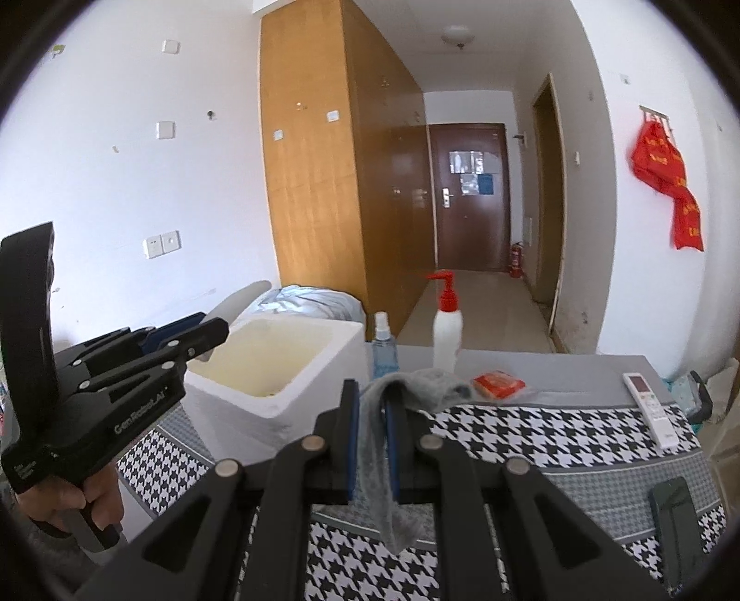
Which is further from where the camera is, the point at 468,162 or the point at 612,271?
the point at 468,162

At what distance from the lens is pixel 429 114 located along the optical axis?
114.53 inches

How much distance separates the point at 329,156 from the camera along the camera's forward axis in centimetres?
125.2

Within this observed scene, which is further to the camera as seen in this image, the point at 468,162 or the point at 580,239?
the point at 468,162

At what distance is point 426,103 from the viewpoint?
2.85 metres

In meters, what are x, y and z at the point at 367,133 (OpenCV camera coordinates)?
(-0.016, -0.998, 1.334)

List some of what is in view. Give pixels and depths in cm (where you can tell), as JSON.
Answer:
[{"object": "orange packet", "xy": [500, 384], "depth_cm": 38.5}, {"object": "dark phone", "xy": [675, 523]}, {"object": "houndstooth table cover", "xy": [532, 439], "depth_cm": 30.0}, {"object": "small blue spray bottle", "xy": [384, 347], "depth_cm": 42.8}, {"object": "white remote", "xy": [648, 407]}, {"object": "foam box", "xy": [324, 365], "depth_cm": 24.3}]

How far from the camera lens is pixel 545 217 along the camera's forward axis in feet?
6.81

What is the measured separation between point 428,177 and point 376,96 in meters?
1.85

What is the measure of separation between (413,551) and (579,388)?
363mm

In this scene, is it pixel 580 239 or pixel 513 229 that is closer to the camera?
pixel 580 239

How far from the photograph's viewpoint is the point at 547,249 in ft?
7.15

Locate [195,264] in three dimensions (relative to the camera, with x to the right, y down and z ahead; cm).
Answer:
(-77.6, -22.2, 107.8)

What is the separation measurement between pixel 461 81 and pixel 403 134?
5.039 feet

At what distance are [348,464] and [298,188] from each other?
1.54m

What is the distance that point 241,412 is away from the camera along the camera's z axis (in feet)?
0.65

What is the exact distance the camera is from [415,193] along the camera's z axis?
7.923 ft

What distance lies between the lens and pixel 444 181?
3223 millimetres
